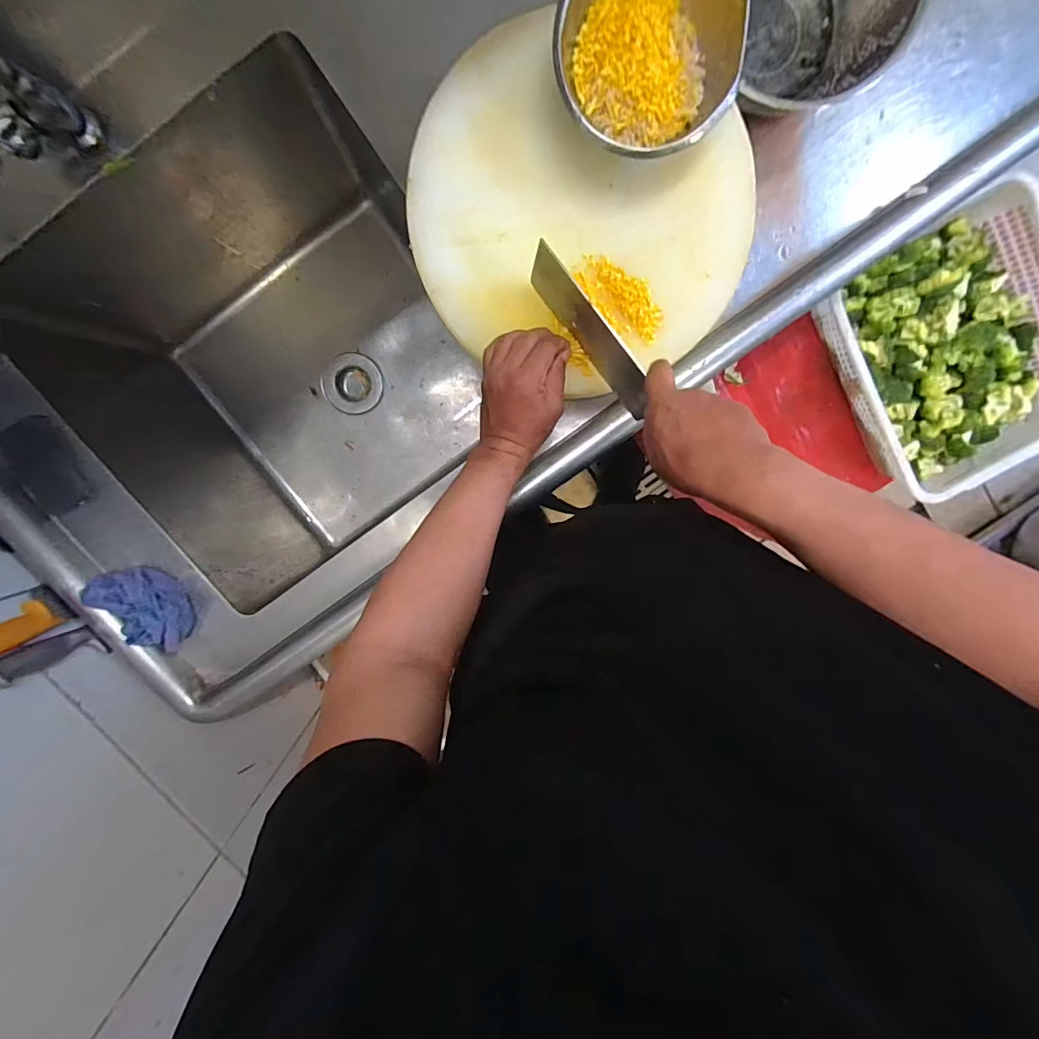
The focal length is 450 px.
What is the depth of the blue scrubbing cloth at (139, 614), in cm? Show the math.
Edges: (81, 603), (195, 603)
True size: about 14.3 cm
Size in the image = 195 - 81 = 114 px
Depth = focal length * true size / size in the image = 450 * 14.3 / 114 = 56.4 cm
